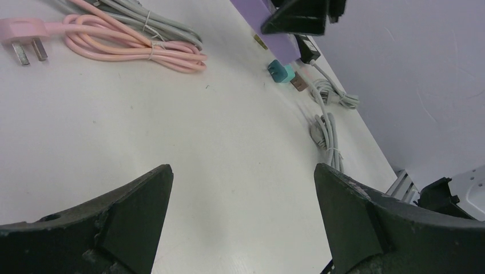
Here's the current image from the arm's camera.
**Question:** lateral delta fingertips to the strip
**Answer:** right 2.0in

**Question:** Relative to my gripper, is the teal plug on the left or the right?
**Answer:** right

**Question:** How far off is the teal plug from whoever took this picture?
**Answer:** 19.0in

